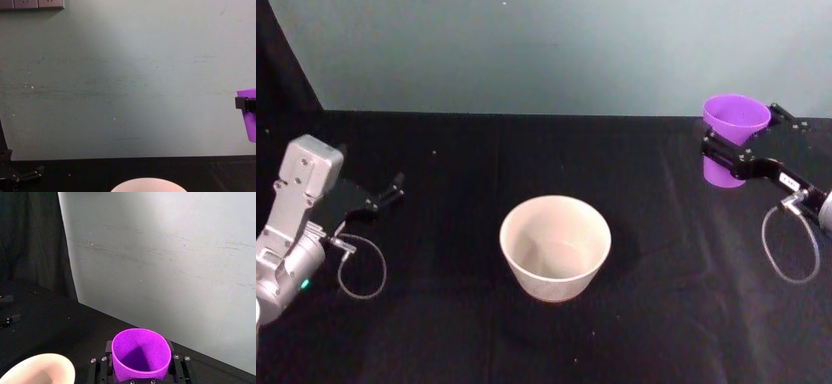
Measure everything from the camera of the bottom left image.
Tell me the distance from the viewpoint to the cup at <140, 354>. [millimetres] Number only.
164
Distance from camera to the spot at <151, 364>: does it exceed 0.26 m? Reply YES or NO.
NO
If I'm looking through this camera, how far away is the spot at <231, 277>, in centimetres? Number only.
60.7
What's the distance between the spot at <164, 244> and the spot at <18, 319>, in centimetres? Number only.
59.4
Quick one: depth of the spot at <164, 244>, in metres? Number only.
0.688
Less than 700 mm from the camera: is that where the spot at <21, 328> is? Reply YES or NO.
YES
